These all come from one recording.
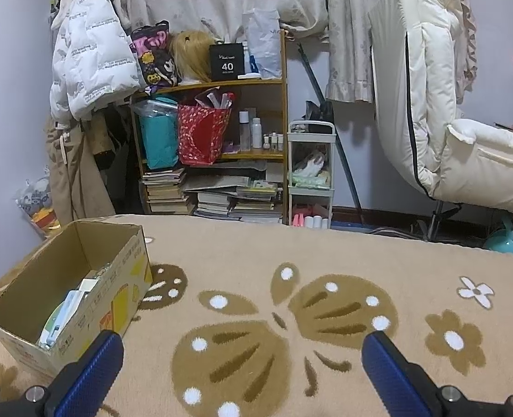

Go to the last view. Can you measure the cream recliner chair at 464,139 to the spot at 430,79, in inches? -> 7.7
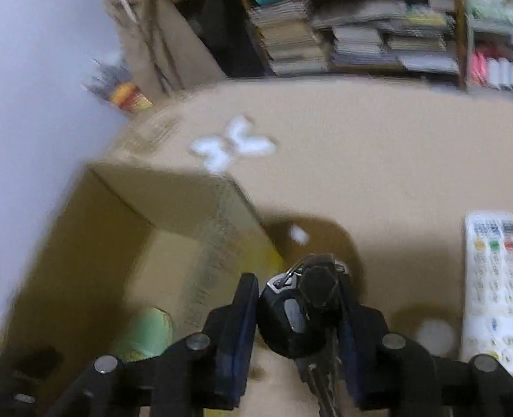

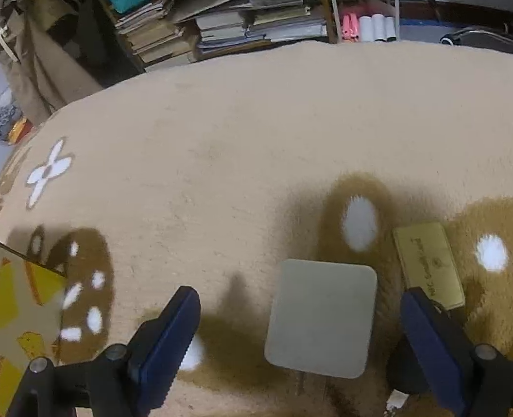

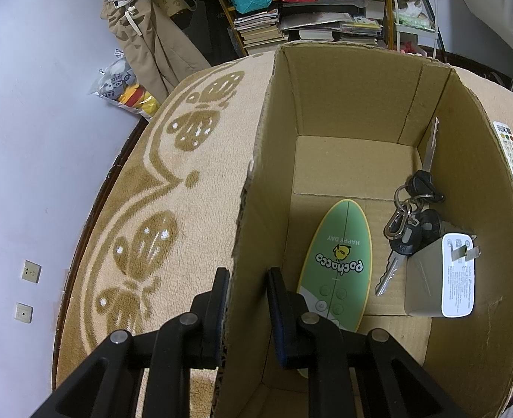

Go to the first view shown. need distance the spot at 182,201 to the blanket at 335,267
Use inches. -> 38.4
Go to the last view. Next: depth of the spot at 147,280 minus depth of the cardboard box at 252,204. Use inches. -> 5.3
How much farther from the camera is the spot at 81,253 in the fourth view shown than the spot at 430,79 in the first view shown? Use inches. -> 8.1
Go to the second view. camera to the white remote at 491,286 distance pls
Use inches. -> 6.1
